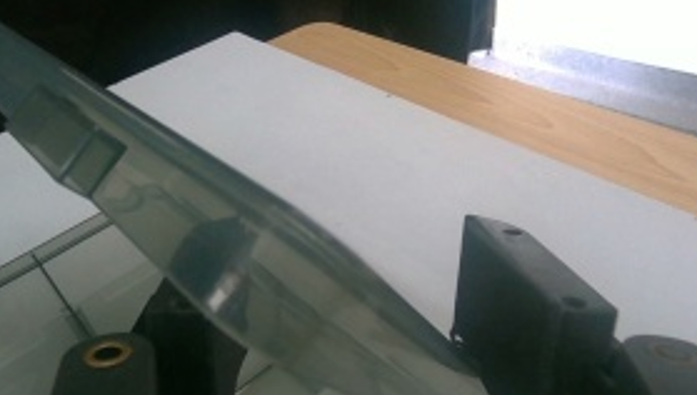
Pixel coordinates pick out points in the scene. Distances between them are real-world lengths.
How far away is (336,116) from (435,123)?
6.7 centimetres

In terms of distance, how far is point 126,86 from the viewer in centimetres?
44.6

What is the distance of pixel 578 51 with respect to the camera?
68.35 inches

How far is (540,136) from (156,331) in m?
0.34

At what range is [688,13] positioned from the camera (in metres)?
1.54

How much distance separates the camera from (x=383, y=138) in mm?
348

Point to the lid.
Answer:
(251, 248)

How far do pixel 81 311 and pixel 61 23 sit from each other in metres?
1.04

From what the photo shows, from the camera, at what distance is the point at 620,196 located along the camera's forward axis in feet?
0.94

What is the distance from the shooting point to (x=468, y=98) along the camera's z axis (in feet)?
1.38

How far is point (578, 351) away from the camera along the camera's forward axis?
74 mm

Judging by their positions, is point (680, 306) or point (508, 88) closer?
point (680, 306)

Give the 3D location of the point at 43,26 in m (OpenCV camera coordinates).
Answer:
(-0.589, -0.331, 1.024)

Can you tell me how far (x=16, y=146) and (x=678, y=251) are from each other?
1.375 feet

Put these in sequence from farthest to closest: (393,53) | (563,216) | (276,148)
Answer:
1. (393,53)
2. (276,148)
3. (563,216)

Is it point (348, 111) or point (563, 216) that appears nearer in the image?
point (563, 216)

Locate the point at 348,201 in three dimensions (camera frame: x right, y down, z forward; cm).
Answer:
(-0.1, 0.2, 30.1)

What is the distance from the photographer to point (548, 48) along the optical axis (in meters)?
1.77
